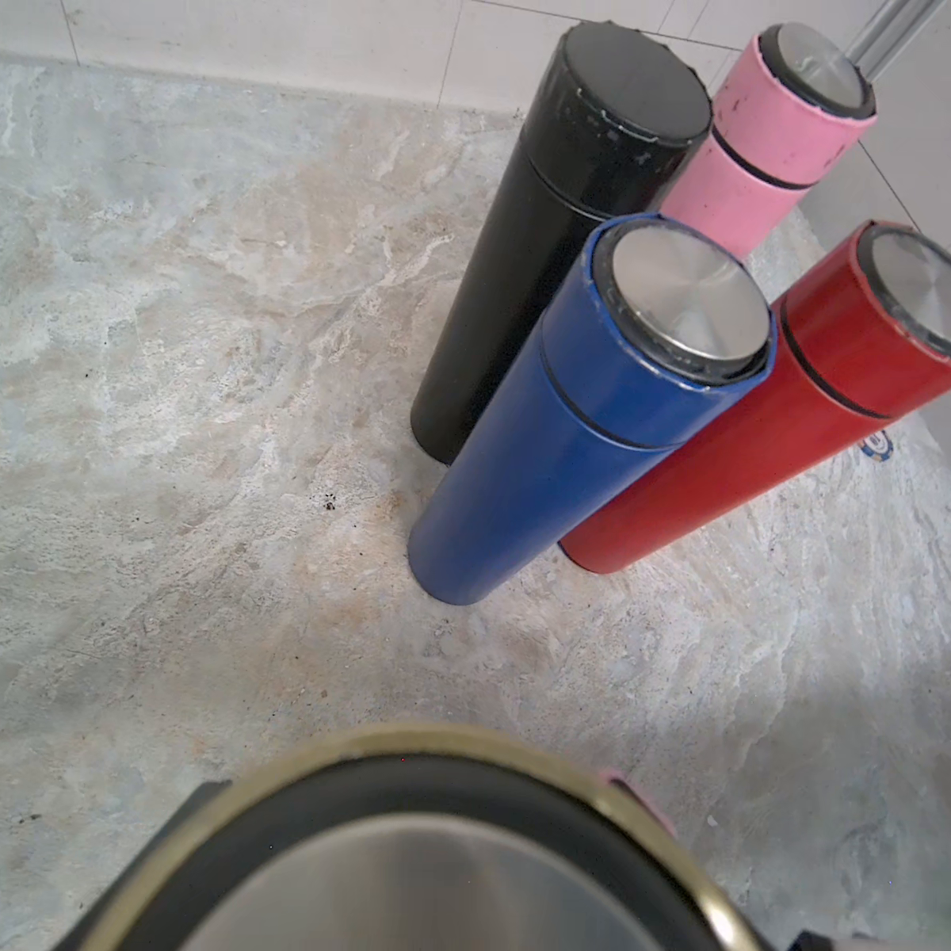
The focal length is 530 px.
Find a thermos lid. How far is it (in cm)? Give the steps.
Location: (620, 110)
Endpoints: (551, 187), (664, 46)
Size in pixels = √((664 - 551)² + (187 - 46)²) = 181 px
True size ≈ 6.5 cm
Distance = focal length × true size / size in pixels = 530 × 6.5 / 181 = 19.0 cm
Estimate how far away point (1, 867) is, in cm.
23.9
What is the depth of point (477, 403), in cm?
31.2
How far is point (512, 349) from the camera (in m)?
0.27
